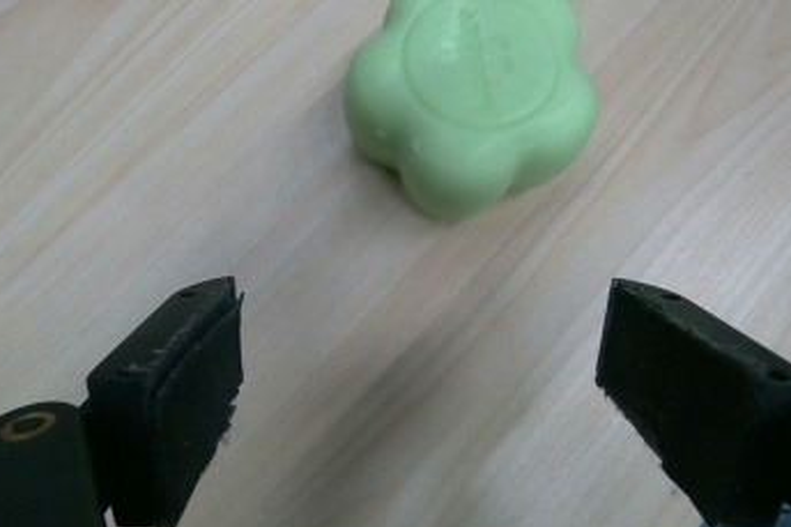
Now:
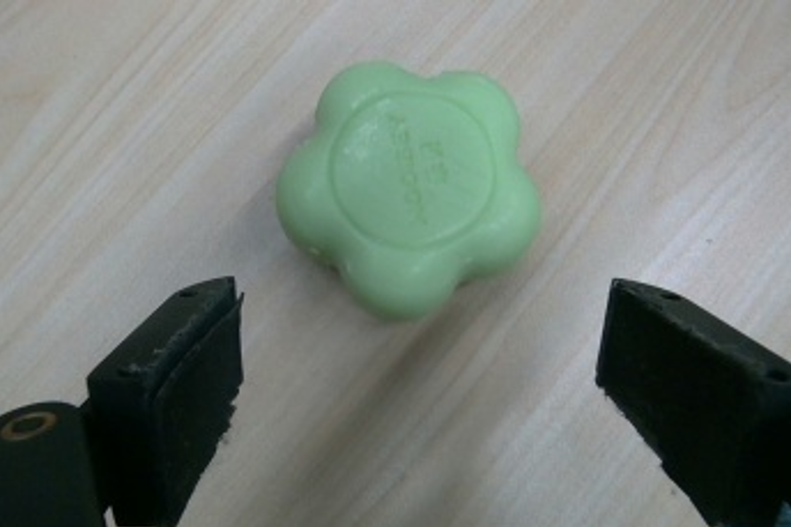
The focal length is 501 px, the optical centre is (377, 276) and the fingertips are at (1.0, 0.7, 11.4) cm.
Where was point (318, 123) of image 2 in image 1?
[389, 19]
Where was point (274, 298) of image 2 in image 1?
[327, 199]
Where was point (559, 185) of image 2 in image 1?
[605, 112]
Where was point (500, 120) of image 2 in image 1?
[562, 23]
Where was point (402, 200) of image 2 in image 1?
[471, 85]
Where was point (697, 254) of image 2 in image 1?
[735, 185]
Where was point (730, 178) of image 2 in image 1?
[768, 117]
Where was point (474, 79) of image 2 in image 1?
out of view
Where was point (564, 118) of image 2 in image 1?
[613, 52]
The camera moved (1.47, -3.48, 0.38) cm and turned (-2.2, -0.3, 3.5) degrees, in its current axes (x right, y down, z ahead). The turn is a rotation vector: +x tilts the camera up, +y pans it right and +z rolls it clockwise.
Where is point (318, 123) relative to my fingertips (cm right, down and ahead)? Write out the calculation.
Match in image 1: (389, 19)
Lens distortion: small
Without the rotation = (389, 19) rotated by (2.2, 0.3, -3.5) degrees = (375, -6)
Shift in y = -6 − 123 = -129 px
Pixels from centre = -6 − 276 = -282 px
Depth = (focal length × move down − pixels from centre × move ahead) ÷ shift = (501 × (-3.48) − (-282) × 0.38) ÷ (-129) = (-1743.48 − (-107.16)) ÷ (-129) = -1636.32 ÷ (-129) = 12.7 cm
Right of the camera = (x − centre x) × depth ÷ focal length = (318 − 377) × 12.7 ÷ 501 = -1.5 cm
Down from the camera = (y − centre y) × depth ÷ focal length = (123 − 276) × 12.7 ÷ 501 = -3.9 cm
Offset = (right, down, depth) − fingertips = (-1.5, -3.9, 12.7) − (1.0, 0.7, 11.4) = (-2.5, -4.6, 1.3) cm
Between the fingers? no
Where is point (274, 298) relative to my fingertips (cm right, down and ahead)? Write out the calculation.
Match in image 1: (327, 199)
Lens distortion: small
Without the rotation = (327, 199) rotated by (2.2, 0.3, -3.5) degrees = (324, 182)
Shift in y = 182 − 298 = -116 px
Pixels from centre = 182 − 276 = -94 px
Depth = (focal length × move down − pixels from centre × move ahead) ÷ shift = (501 × (-3.48) − (-94) × 0.38) ÷ (-116) = (-1743.48 − (-35.72)) ÷ (-116) = -1707.76 ÷ (-116) = 14.7 cm
Right of the camera = (x − centre x) × depth ÷ focal length = (274 − 377) × 14.7 ÷ 501 = -3.0 cm
Down from the camera = (y − centre y) × depth ÷ focal length = (298 − 276) × 14.7 ÷ 501 = 0.6 cm
Offset = (right, down, depth) − fingertips = (-3.0, 0.6, 14.7) − (1.0, 0.7, 11.4) = (-4.0, -0.1, 3.3) cm
Between the fingers? no
